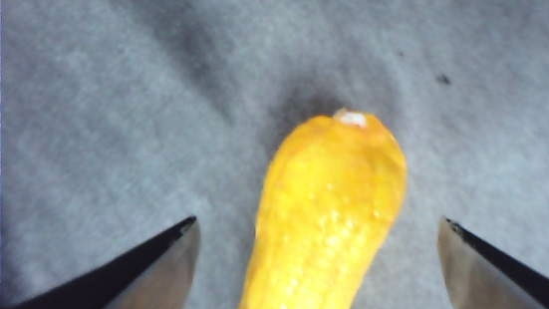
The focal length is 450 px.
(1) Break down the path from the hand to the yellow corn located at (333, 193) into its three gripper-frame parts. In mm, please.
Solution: 2 millimeters right / 14 millimeters up / 3 millimeters back
